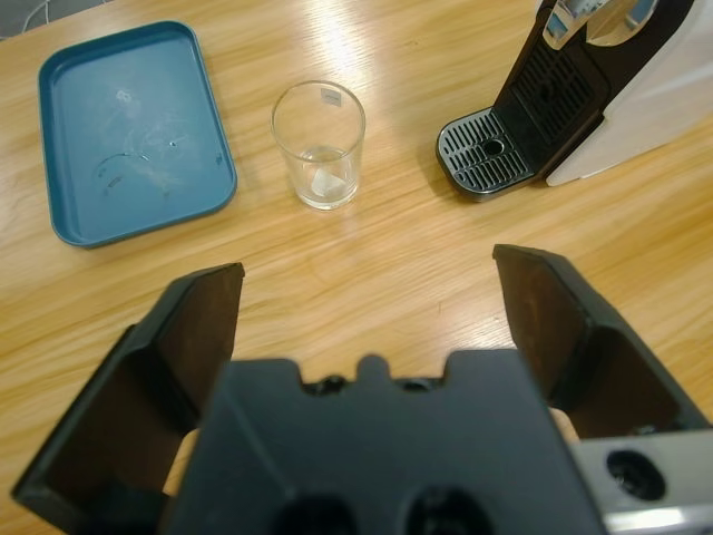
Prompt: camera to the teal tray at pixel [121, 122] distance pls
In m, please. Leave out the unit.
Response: 0.333

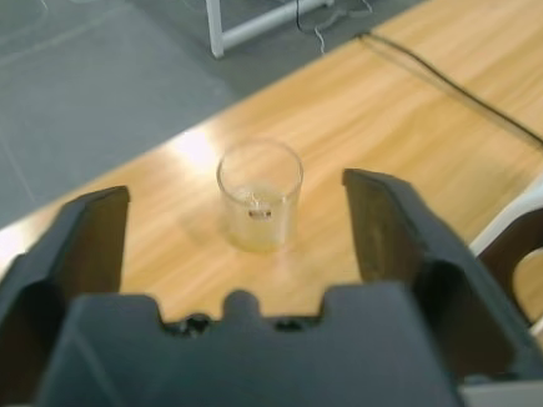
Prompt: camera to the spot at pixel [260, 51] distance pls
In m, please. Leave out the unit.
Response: 1.880

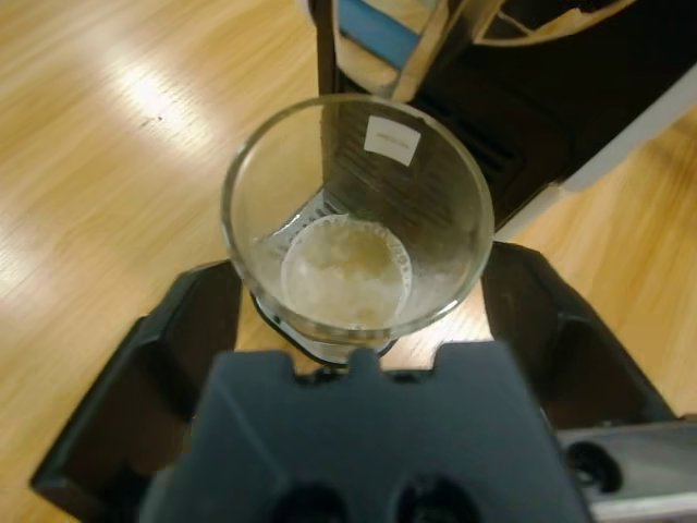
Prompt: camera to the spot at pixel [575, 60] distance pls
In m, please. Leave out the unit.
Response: 0.066

